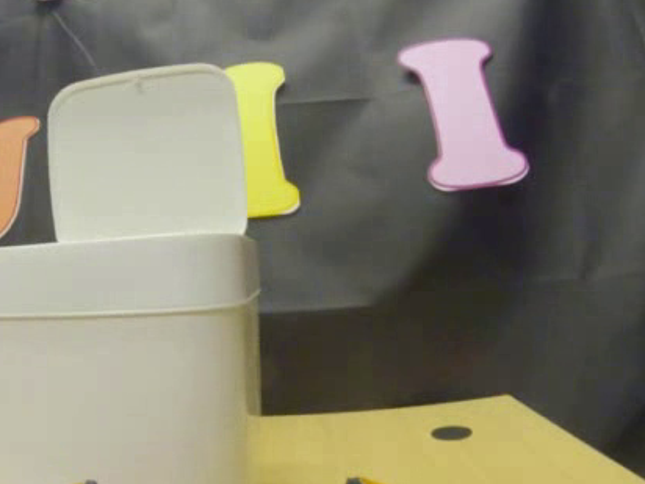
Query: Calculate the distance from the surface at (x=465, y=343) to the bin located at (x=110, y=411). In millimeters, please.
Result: 642 millimeters
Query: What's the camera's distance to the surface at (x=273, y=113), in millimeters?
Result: 837 millimeters
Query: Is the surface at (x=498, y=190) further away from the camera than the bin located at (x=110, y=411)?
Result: yes
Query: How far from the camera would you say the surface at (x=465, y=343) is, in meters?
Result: 0.786 meters
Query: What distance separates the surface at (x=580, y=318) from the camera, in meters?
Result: 0.762 meters
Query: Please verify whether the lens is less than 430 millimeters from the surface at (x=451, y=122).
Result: no
